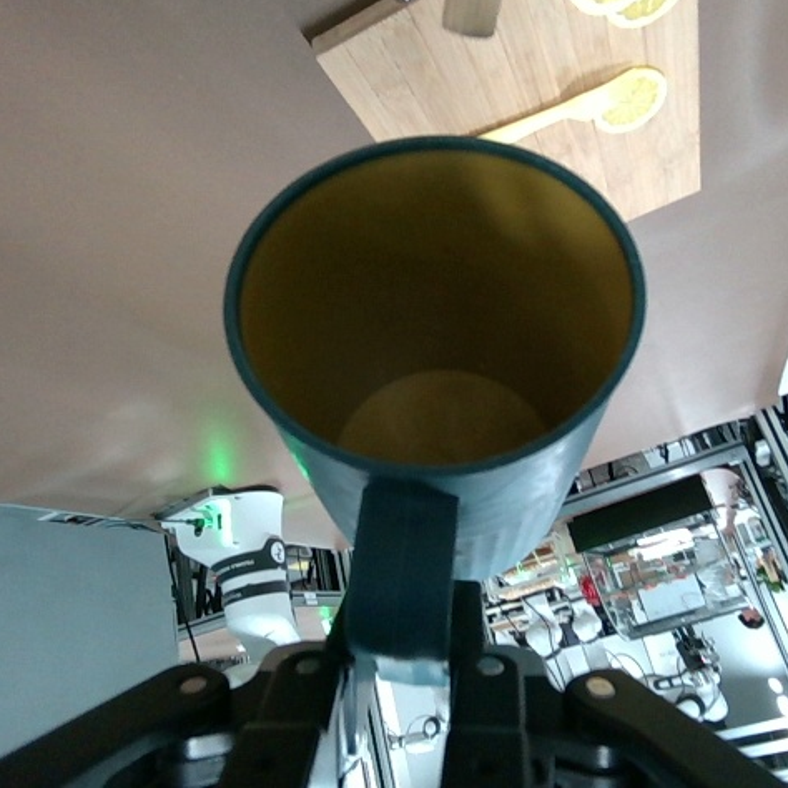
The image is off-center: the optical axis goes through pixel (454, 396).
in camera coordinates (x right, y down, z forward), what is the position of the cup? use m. (-0.005, -0.026, 0.188)
